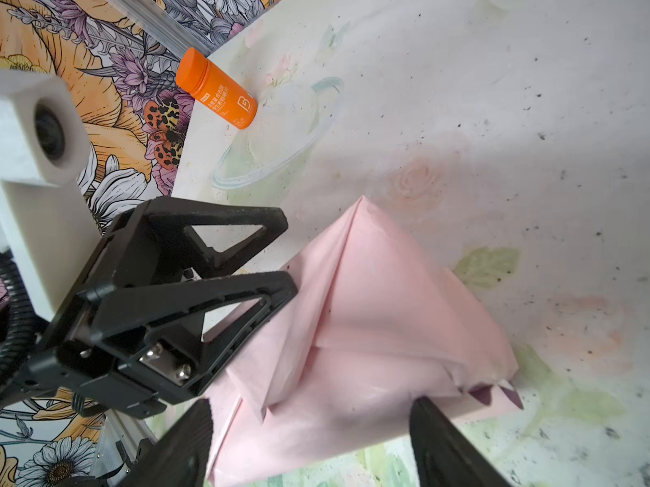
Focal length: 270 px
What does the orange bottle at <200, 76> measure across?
~5.1 cm
